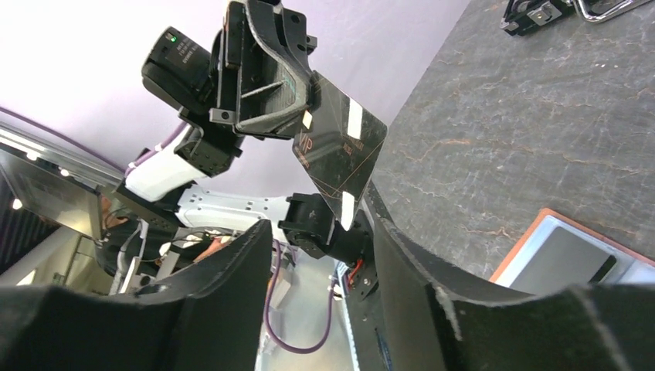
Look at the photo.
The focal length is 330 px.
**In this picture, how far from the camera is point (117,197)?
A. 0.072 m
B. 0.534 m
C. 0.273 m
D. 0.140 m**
B

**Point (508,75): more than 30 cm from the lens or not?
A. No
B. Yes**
B

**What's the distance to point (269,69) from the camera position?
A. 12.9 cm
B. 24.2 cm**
B

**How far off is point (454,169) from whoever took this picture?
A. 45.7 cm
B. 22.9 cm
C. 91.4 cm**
A

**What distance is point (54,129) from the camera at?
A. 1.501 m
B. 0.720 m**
B

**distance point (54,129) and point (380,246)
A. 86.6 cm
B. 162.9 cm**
A

